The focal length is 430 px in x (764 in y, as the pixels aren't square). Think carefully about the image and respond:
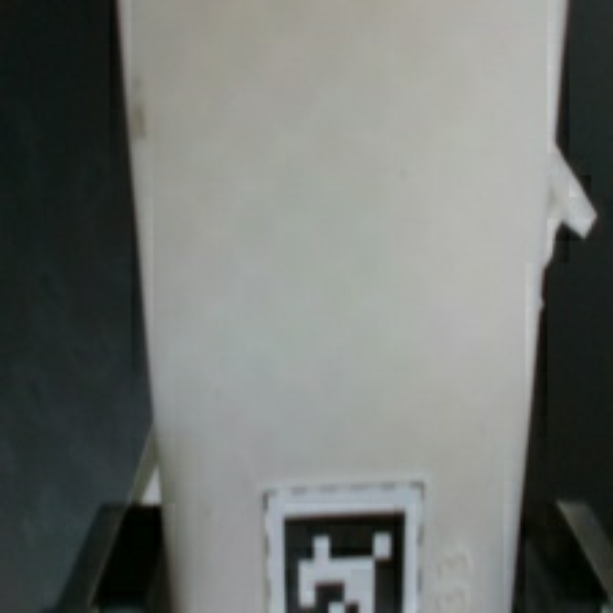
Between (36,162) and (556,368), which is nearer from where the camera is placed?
(36,162)

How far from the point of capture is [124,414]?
0.814 feet

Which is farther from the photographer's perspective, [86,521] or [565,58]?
[86,521]

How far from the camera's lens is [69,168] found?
220 mm

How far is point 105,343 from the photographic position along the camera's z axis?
23.9 cm

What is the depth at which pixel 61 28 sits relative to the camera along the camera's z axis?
0.207m

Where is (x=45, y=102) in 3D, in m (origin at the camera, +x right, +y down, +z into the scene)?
(-0.131, -0.055, 0.213)

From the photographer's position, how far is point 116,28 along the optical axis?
0.209 m

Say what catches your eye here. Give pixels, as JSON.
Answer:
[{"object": "block", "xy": [329, 275]}]

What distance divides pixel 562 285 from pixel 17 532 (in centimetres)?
32.9

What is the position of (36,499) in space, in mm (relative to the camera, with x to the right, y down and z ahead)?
(-162, 66, 257)

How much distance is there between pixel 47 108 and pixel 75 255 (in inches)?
1.70

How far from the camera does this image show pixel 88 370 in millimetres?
242

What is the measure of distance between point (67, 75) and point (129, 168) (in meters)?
0.037

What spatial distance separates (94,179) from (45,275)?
0.042 m

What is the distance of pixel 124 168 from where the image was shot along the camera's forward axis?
0.221 metres

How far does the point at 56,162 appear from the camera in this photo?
219 mm
